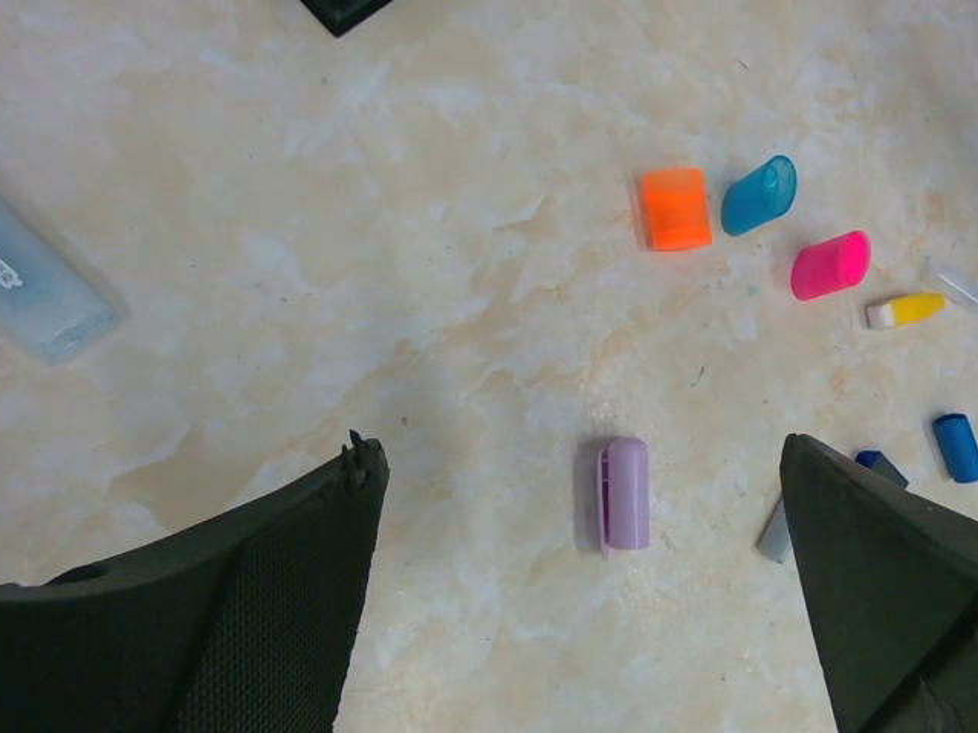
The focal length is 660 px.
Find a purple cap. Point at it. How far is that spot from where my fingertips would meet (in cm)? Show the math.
Where the fingertips would meet: at (588, 452), depth ≈ 14.9 cm
Purple cap: at (624, 458), depth ≈ 24.2 cm
Ahead = object depth − fingertip depth = 24.2 − 14.9 = 9.3 cm
Right of the fingertips ≈ 1.3 cm
Down from the fingertips ≈ 1.4 cm
Total distance = √(ahead² + right² + down²) = √(9.3² + 1.3² + 1.4²) = 9.5 cm
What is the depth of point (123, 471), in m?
0.201
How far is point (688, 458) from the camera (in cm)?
27.2
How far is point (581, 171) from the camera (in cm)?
26.6
